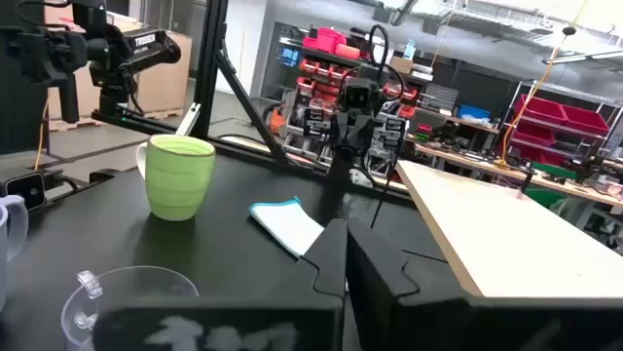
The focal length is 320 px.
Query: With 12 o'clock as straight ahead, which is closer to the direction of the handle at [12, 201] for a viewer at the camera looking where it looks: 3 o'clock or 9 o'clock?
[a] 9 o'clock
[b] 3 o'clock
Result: a
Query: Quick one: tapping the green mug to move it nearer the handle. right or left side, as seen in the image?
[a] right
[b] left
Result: a
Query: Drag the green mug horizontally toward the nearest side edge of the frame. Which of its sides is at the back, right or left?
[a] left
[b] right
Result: b
